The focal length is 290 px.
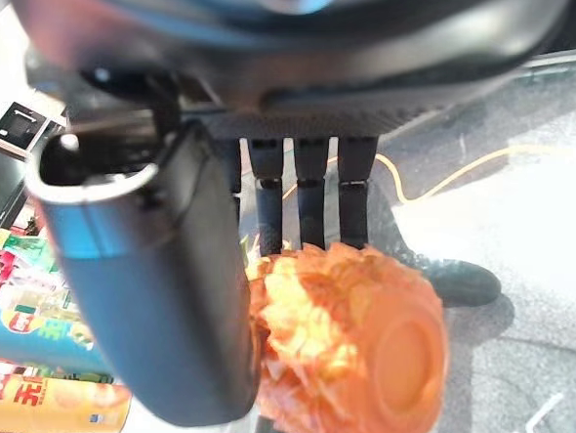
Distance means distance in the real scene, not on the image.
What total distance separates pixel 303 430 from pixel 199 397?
39mm

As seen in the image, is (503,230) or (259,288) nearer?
(259,288)

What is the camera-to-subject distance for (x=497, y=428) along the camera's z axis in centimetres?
13.5

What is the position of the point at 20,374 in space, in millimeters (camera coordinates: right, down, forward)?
(-333, 197, 350)

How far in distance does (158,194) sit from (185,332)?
0.110 feet

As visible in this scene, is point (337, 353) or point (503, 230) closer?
point (337, 353)

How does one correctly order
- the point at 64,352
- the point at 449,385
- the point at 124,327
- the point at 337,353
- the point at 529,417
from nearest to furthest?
the point at 124,327 < the point at 337,353 < the point at 529,417 < the point at 449,385 < the point at 64,352

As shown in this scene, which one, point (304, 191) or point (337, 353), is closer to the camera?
point (337, 353)

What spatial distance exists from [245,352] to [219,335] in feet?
0.06

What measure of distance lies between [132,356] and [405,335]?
0.281ft

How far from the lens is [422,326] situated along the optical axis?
0.11 m

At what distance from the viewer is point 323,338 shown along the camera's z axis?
0.09 meters

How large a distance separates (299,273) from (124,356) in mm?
62

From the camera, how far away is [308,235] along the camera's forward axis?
154mm

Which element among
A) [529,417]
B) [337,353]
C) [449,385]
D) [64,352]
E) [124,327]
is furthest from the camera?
[64,352]

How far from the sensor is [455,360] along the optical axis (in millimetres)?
161

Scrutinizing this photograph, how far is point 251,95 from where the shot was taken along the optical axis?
5.8 centimetres

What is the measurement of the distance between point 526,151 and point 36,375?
1.841ft

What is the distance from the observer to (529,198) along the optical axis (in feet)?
0.56

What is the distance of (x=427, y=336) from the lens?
10.7cm

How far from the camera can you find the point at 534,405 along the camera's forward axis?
0.427 feet

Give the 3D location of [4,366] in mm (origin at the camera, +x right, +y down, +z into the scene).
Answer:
(-342, 180, 337)

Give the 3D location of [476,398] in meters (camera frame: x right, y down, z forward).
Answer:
(0.094, 0.090, 0.147)
